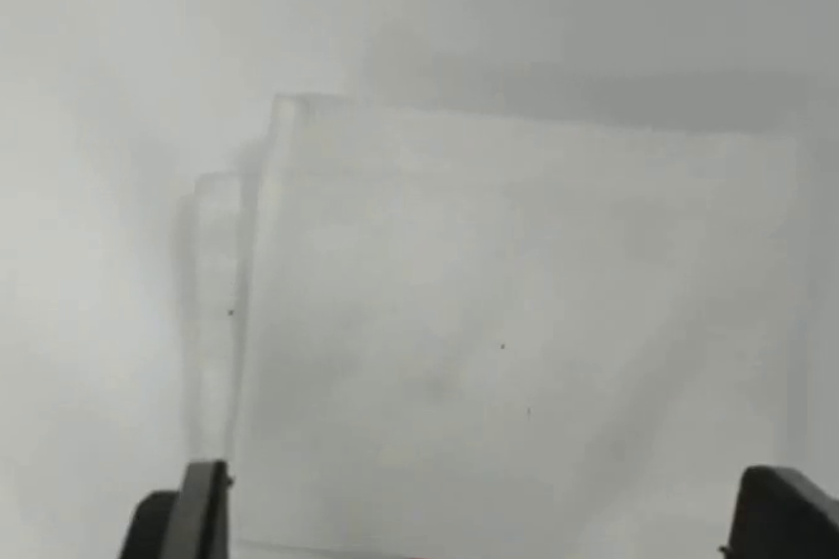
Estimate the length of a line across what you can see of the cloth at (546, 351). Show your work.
Actual size ≈ 17.3 cm
Edges: (246, 325), (793, 374)
Size in the image = √((793 − 246)² + (374 − 325)²) = 549 px
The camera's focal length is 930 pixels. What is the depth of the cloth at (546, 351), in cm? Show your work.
Distance = focal length × actual size / size in the image = 930 × 17.3 / 549 = 29.3 cm
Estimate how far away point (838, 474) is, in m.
0.296
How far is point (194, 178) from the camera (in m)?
0.295
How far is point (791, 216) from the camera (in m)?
0.275
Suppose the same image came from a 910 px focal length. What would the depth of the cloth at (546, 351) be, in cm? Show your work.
Distance = focal length × actual size / size in the image = 910 × 17.3 / 549 = 28.7 cm
